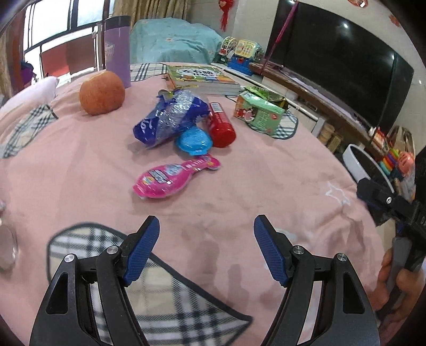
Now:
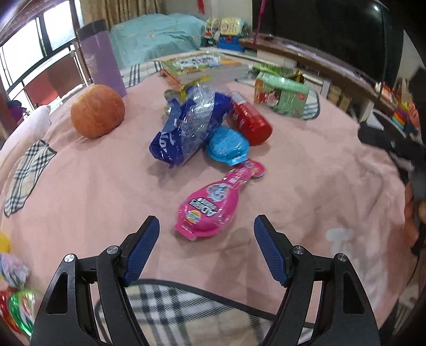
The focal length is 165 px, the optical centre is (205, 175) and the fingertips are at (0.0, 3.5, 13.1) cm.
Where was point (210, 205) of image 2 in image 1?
[163, 176]
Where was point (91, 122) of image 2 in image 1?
[94, 100]
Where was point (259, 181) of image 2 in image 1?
[212, 173]
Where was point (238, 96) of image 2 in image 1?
[218, 106]
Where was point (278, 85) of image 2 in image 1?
[256, 103]
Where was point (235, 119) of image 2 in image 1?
[209, 123]
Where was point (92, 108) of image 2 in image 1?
[98, 89]
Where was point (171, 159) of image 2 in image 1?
[146, 139]
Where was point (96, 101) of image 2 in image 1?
[103, 84]
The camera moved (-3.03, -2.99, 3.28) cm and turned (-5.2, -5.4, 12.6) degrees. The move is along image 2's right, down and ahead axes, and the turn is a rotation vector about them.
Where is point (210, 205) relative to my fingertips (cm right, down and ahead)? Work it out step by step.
Same point in image 1: (163, 176)
Lens distortion: small
Corrected for the turn = (163, 176) rotated by (5.2, 5.4, -12.6) degrees = (179, 169)
Parallax in y = 169 − 205 = -36 px
Pixels from centre = 169 − 175 = -6 px
Depth = (focal length × move down − pixels from centre × move ahead) / parallax = (165 × (-2.99) − (-6) × 3.28) / (-36) = (-493.35 − (-19.68)) / (-36) = -473.67 / (-36) = 13.2 cm
Right of the camera = (x − centre x) × depth / focal length = (210 − 205) × 13.2 / 165 = 0.4 cm
Down from the camera = (y − centre y) × depth / focal length = (205 − 175) × 13.2 / 165 = 2.4 cm
From the fingertips = (right, down, depth) − fingertips = (0.4, 2.4, 13.2) − (0.0, 3.5, 13.1) = (0.4, -1.1, 0.1) cm
Would the fingertips close on that exact spot? maybe
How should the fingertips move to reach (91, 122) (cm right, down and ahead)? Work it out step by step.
Same point in image 1: (94, 100)
Lens distortion: too large to triangulate
Estimated depth ≈ 19.1 cm
Right of the camera ≈ -16.8 cm
Down from the camera ≈ -7.9 cm
From the fingertips = (right, down, depth) − fingertips = (-16.8, -7.9, 19.1) − (0.0, 3.5, 13.1) = (-16.8, -11.4, 6.0) cm
Would the fingertips close on that exact spot? no
